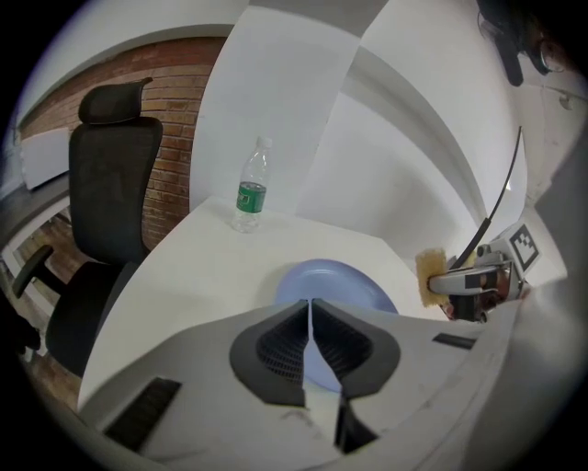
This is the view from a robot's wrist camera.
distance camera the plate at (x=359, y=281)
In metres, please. ~0.295 metres.
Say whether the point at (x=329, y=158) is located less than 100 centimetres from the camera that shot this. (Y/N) Y.
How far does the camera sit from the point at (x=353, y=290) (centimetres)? ~28.2 centimetres.
